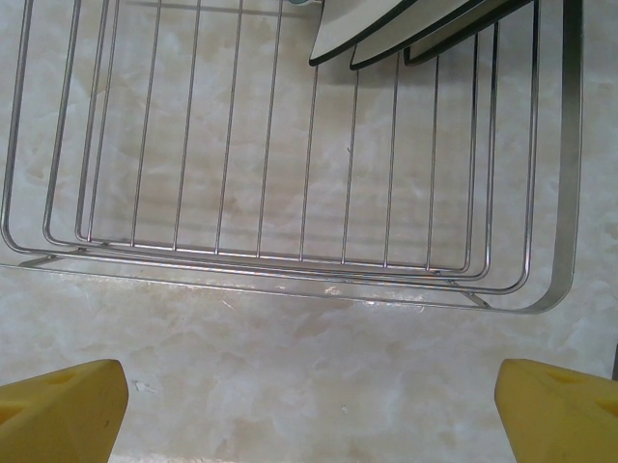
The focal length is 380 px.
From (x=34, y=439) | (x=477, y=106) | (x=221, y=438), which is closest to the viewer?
(x=34, y=439)

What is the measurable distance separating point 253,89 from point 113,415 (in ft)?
0.874

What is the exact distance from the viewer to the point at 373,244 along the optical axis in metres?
0.294

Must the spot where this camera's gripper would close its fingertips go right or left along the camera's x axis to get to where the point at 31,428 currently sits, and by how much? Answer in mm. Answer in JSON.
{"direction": "left", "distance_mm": 48}

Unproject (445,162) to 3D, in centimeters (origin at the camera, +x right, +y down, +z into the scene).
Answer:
(10.8, -5.8, 29.9)

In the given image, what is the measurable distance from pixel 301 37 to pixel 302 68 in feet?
0.086

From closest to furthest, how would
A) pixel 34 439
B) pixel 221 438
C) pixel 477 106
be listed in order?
1. pixel 34 439
2. pixel 221 438
3. pixel 477 106

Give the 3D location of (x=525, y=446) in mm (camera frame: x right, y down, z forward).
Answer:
(48, 47, 83)

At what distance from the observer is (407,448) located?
0.283 m

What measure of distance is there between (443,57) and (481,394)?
26.7cm

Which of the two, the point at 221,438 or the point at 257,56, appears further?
the point at 257,56

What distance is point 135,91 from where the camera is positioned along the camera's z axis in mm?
302

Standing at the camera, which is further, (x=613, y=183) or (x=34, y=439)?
(x=613, y=183)

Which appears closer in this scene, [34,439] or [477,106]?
[34,439]

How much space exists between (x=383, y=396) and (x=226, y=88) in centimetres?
27.0

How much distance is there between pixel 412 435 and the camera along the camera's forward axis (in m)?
0.283

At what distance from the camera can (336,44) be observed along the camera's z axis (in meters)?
0.244

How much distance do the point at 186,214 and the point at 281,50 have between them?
15.2 cm

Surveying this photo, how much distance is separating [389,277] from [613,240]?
0.590ft

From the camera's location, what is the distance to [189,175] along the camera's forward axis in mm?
297

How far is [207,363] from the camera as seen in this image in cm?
28.6

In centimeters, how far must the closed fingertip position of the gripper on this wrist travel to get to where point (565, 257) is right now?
16.1

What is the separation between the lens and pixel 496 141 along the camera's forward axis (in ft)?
0.986

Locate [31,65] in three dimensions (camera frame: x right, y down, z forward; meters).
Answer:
(-0.224, -0.137, 0.303)

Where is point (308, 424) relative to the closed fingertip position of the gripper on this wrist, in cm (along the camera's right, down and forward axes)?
(-0.1, 10.7, 19.0)

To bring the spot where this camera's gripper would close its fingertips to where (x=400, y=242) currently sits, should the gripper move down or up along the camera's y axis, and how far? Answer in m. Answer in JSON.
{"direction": "up", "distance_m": 0.030}

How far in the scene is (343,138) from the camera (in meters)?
0.300
